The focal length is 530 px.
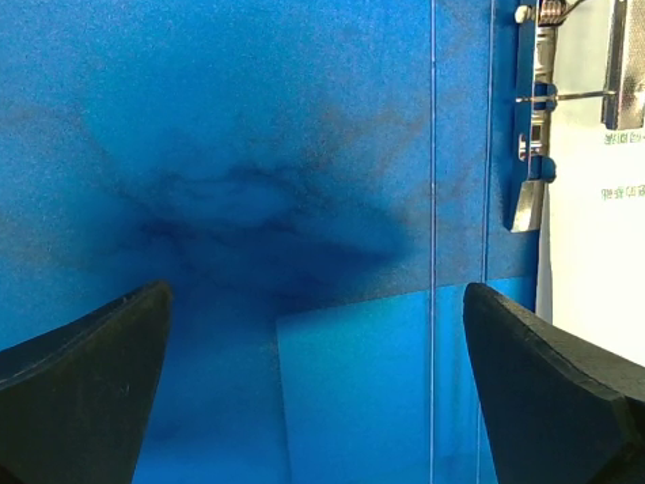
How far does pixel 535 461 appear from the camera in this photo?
97 millimetres

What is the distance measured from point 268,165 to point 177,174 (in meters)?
0.025

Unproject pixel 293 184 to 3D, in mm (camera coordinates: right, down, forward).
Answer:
(-8, -17, 156)

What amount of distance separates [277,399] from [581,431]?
116 mm

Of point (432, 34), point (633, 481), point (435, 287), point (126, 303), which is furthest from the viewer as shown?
point (435, 287)

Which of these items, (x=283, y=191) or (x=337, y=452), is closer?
(x=283, y=191)

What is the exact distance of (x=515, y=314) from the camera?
0.115 metres

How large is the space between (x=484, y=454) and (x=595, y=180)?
112 millimetres

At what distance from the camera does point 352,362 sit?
180 millimetres

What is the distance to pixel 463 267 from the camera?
0.176m

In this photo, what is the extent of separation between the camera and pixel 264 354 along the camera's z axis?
0.172 metres

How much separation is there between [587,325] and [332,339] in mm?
92

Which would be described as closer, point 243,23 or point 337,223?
point 243,23

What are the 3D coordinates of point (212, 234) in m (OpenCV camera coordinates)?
(-0.032, -0.002, 0.156)

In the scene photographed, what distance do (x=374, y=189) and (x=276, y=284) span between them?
0.042 metres

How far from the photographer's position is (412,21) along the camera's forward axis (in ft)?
0.480

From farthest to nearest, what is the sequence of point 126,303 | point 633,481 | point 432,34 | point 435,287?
point 435,287 > point 432,34 > point 126,303 > point 633,481

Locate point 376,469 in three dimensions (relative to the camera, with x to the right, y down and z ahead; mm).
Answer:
(20, 84, 197)

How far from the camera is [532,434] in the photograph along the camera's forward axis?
0.098 meters

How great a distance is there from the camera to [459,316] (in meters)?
0.182

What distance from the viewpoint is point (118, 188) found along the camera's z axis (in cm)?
14.7

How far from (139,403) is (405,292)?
0.287ft
